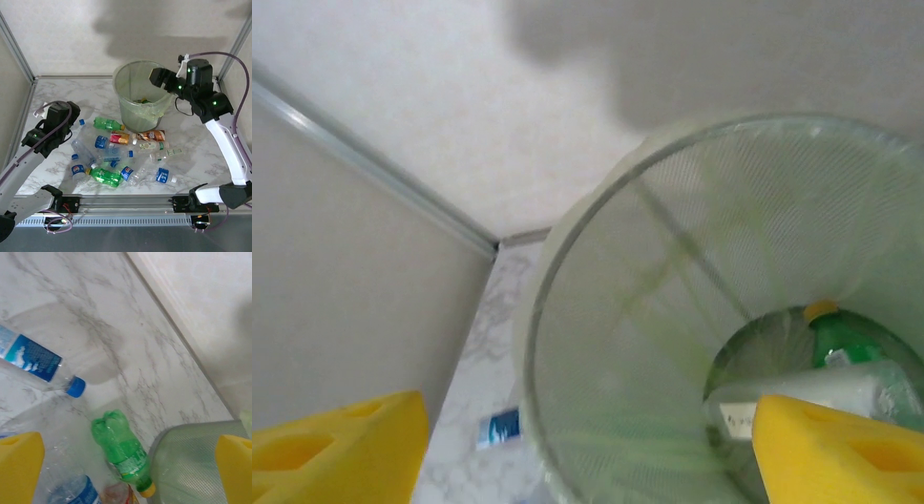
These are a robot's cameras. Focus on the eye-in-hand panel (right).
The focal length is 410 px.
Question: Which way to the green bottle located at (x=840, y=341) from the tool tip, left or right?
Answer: Right

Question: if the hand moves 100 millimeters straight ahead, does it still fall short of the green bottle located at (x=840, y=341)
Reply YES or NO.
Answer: YES

